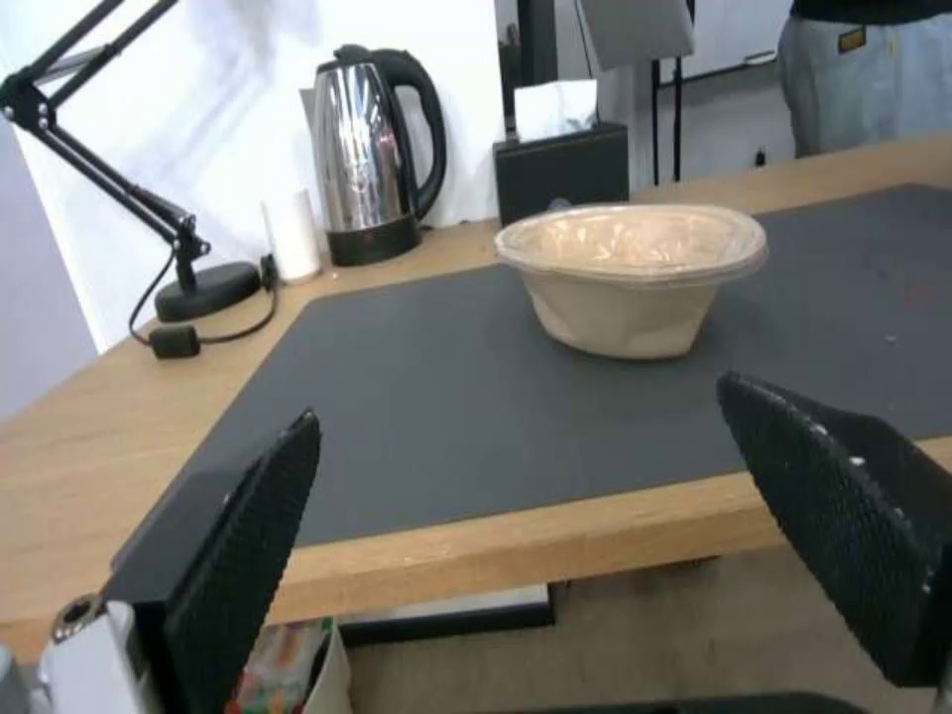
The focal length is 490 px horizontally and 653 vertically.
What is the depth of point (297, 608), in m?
0.229
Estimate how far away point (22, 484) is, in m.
0.344
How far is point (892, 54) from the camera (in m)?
1.002
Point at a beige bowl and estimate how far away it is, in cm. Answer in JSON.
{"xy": [623, 279], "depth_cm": 29.0}
